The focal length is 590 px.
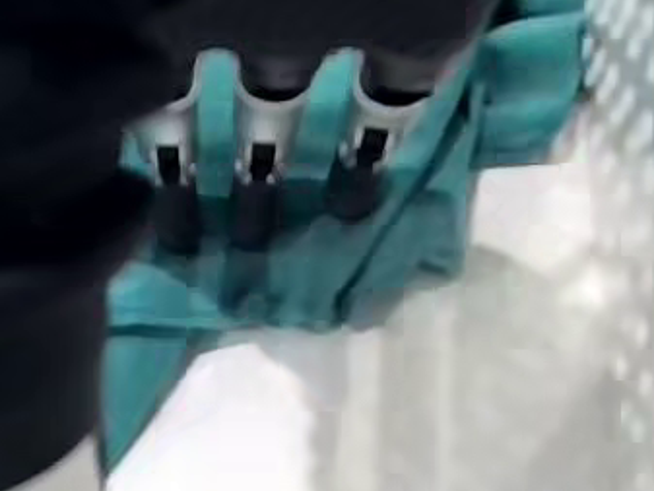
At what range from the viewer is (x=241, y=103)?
0.14 m

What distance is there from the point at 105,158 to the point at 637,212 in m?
0.11

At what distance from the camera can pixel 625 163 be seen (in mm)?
134

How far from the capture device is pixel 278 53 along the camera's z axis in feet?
0.27

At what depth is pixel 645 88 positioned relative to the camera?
0.420 ft

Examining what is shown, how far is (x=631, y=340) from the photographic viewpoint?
0.416 feet

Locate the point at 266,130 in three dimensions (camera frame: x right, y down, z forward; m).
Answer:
(-0.015, -0.028, 0.144)

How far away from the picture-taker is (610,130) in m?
0.14

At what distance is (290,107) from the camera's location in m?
0.14

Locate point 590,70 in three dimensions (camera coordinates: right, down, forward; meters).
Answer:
(0.066, -0.044, 0.159)

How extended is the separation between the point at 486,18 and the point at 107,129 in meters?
0.06

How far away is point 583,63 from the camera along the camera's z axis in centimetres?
16.3

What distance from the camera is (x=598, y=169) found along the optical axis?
0.475 feet

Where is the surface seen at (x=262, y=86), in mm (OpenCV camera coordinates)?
(-15, -35, 132)

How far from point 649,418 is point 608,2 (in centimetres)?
9.5
